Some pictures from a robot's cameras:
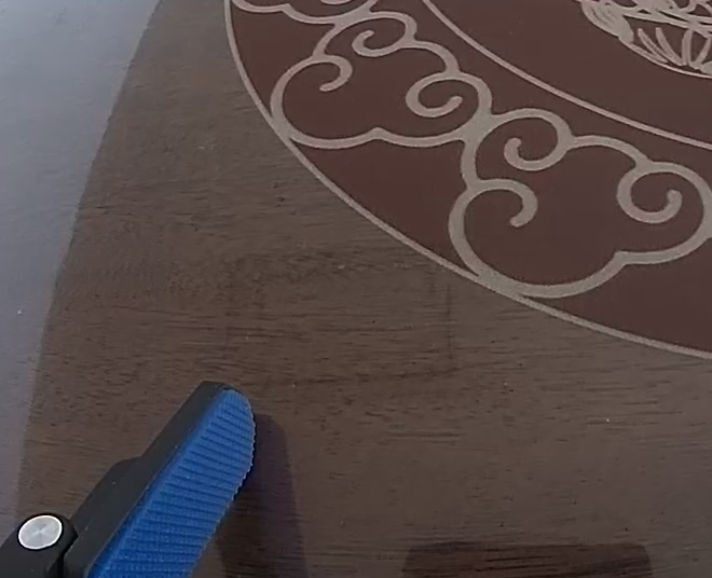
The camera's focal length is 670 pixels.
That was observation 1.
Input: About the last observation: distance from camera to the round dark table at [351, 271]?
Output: 5.5 inches.
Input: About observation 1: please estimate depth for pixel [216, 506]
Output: 4.3 inches.
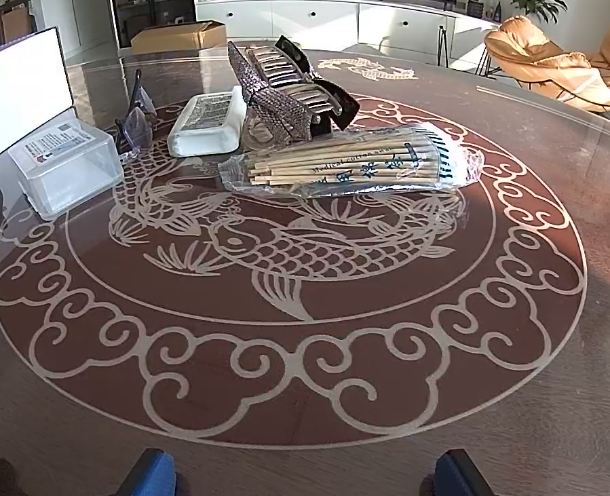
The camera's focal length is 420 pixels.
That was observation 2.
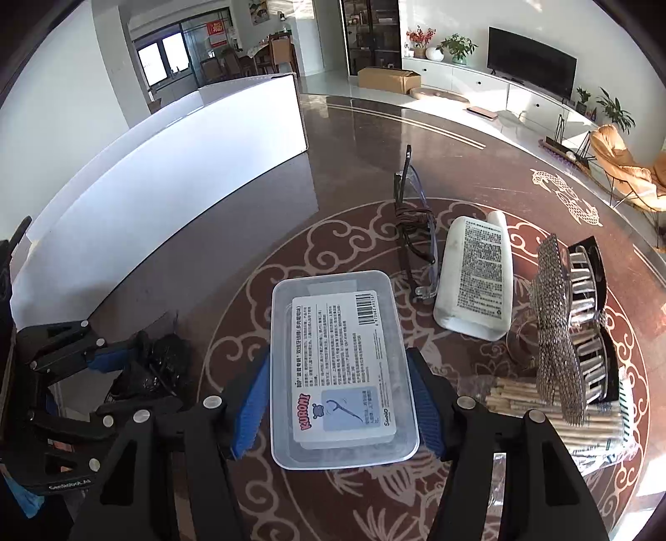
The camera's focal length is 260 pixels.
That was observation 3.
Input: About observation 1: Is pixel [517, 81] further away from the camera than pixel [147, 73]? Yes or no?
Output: No.
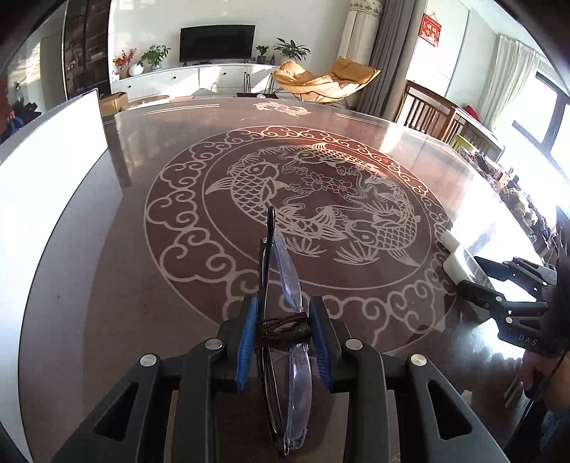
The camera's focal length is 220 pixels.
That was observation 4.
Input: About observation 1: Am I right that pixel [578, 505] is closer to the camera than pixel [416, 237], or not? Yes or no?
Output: Yes.
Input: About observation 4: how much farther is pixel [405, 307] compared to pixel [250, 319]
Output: 2.1 inches.
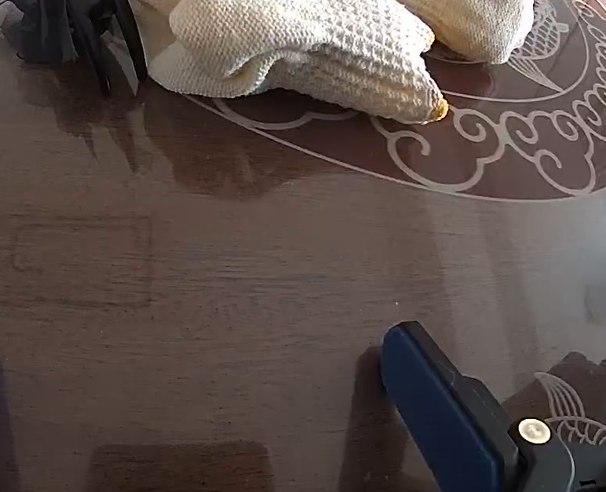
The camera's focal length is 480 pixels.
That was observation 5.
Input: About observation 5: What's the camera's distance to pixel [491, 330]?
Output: 5.2 inches.
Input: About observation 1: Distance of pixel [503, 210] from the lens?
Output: 5.5 inches.
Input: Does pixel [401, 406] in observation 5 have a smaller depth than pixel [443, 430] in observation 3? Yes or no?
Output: No.
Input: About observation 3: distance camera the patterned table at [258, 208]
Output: 8.5 inches.
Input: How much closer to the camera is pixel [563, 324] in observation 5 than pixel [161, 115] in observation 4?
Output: 7.1 inches.
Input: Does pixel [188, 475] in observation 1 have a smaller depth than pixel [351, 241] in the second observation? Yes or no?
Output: Yes.
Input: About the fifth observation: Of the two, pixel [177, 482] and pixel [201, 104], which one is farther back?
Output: Pixel [201, 104].
